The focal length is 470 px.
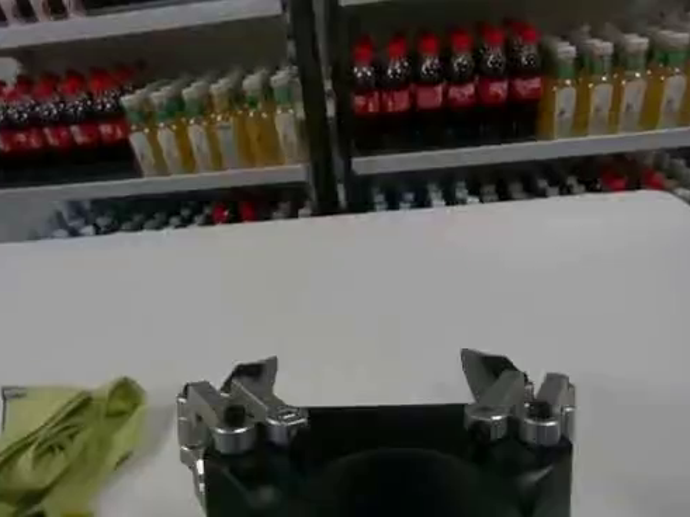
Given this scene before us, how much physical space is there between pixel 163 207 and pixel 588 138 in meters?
1.167

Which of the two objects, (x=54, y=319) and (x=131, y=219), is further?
(x=131, y=219)

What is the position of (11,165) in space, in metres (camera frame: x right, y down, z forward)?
(-0.854, -0.239, 1.216)

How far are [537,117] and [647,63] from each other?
0.246 metres

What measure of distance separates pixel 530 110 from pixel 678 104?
31.4 cm

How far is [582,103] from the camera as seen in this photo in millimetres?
1017

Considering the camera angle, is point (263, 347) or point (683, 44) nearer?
point (263, 347)

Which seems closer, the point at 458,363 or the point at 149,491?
the point at 149,491

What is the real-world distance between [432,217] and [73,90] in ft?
3.287

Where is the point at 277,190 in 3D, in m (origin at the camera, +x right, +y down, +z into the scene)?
(-0.193, -0.195, 1.349)

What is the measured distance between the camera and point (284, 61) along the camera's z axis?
1305mm

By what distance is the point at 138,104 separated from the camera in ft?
3.696

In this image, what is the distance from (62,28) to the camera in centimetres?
105.4

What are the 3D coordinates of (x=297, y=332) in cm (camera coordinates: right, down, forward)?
(-4.2, 6.5, 41.2)

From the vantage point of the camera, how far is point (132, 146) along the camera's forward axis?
1164 mm

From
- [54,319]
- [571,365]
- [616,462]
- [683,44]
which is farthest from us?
[683,44]

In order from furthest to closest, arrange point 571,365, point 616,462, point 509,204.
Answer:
point 509,204 → point 571,365 → point 616,462

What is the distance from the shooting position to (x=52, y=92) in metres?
1.150

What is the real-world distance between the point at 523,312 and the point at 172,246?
0.438m

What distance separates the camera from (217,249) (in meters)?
0.589

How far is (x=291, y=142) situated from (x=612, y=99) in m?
0.727

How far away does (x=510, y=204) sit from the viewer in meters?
0.604

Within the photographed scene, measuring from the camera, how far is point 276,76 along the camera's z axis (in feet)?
3.581
